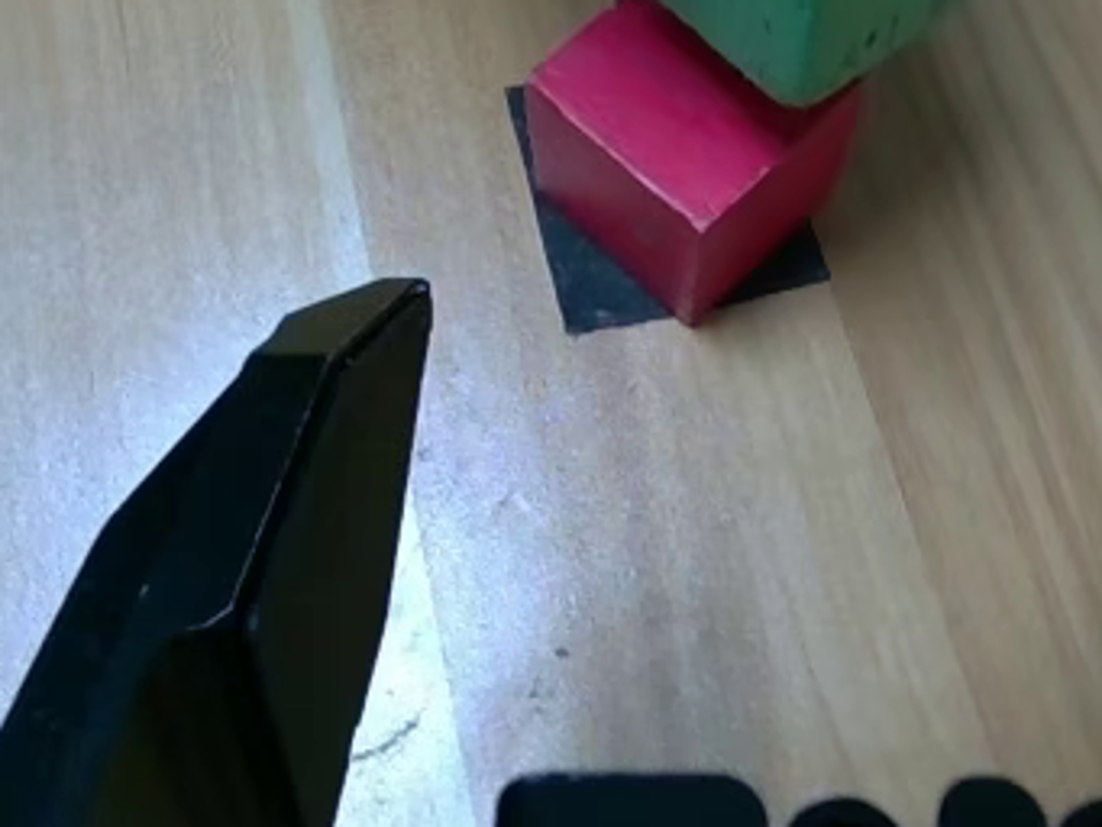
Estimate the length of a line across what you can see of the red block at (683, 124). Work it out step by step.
Actual size: about 4.9 cm
Edge pixels: (583, 33), (793, 224)
Size in pixels = sqrt((793 - 583)^2 + (224 - 33)^2) = 284 px
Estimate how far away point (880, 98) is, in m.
0.250
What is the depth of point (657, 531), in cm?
21.0
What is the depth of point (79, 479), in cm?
20.9
